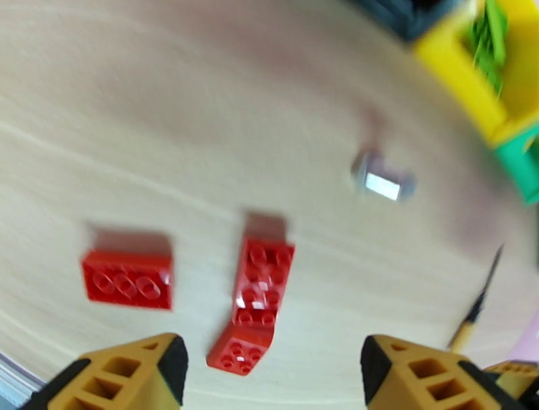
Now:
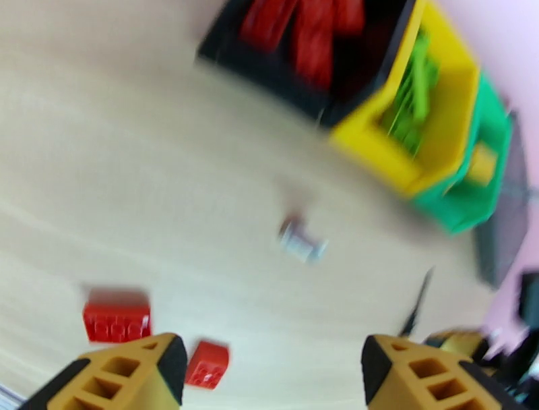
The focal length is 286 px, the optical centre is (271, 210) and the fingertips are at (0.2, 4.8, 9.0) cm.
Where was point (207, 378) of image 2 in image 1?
[240, 361]
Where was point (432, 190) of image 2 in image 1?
[516, 140]
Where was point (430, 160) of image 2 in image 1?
[514, 104]
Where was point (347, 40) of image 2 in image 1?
out of view
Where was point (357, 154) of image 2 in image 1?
[444, 77]
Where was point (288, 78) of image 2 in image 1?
out of view
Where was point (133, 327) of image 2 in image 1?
[147, 283]
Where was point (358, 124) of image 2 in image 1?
[444, 39]
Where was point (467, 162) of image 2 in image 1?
out of view
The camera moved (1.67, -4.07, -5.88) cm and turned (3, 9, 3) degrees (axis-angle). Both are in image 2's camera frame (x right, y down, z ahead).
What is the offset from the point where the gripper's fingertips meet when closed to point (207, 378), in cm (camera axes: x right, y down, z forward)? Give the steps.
Same point in image 1: (240, 361)
Lens distortion: too large to triangulate
Estimated depth: about 24.4 cm
Right of the camera: about -6.5 cm
Down from the camera: about 16.9 cm
Offset = (right, down, depth) - fingertips = (-6.5, 16.9, 24.4) - (0.2, 4.8, 9.0) = (-6.7, 12.1, 15.4) cm
Would closing now pinch that exact spot? no
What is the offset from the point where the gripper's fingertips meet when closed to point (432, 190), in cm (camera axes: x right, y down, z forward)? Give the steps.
Same point in image 1: (516, 140)
Lens distortion: too large to triangulate
Estimated depth: about 25.4 cm
Right of the camera: about 16.3 cm
Down from the camera: about -2.1 cm
Offset = (right, down, depth) - fingertips = (16.3, -2.1, 25.4) - (0.2, 4.8, 9.0) = (16.1, -6.9, 16.4) cm
Would closing now pinch that exact spot? no
